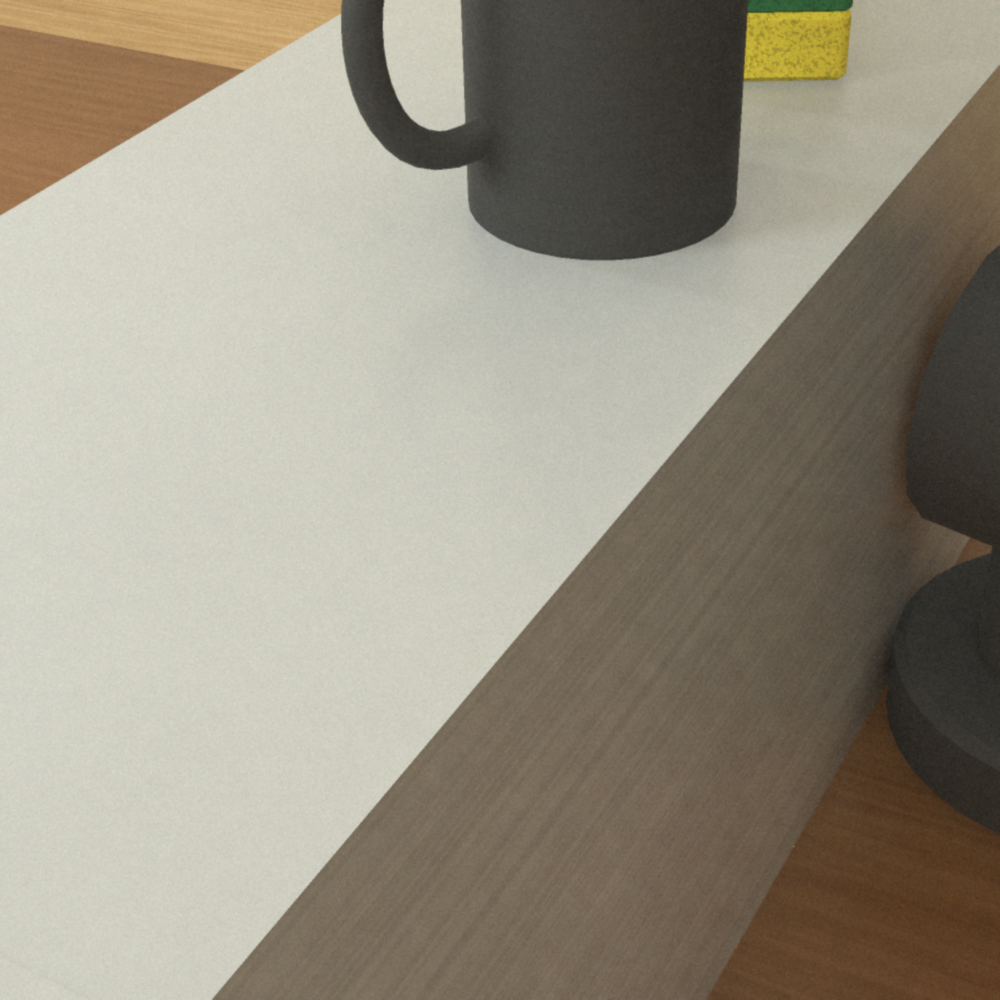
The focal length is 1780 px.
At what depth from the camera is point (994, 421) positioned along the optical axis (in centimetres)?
54.2

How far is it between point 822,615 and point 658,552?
0.166 metres

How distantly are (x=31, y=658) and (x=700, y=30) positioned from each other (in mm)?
218

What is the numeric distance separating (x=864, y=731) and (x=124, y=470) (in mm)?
348

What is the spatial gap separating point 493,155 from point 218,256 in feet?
0.249

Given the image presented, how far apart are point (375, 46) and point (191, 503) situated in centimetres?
12.3

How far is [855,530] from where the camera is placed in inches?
21.76

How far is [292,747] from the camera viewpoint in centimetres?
31.2

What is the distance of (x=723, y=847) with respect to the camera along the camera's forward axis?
515 mm

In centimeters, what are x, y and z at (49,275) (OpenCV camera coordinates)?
(-11.5, -5.7, 45.5)

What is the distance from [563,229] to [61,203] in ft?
0.466

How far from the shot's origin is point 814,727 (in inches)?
22.72

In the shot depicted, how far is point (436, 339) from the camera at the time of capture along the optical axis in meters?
0.425

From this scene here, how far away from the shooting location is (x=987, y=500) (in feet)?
1.826

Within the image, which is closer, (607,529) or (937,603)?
(607,529)

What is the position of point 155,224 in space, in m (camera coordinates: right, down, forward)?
(-0.092, -0.074, 0.477)

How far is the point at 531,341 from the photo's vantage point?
423 millimetres

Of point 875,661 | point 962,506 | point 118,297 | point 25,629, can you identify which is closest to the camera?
point 25,629

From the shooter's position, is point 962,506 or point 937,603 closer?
point 962,506

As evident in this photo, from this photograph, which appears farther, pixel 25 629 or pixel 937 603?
pixel 937 603

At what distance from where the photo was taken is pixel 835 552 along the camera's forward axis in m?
0.538

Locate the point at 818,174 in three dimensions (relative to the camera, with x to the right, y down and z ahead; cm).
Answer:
(8.8, -9.0, 49.3)

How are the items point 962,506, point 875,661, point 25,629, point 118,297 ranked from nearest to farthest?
point 25,629, point 118,297, point 962,506, point 875,661
